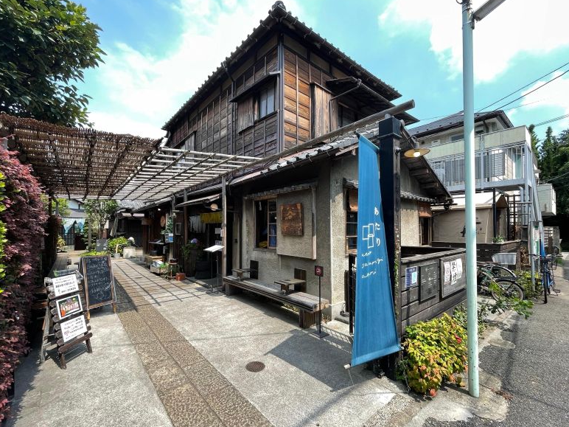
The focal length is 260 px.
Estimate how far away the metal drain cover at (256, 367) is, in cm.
421.5
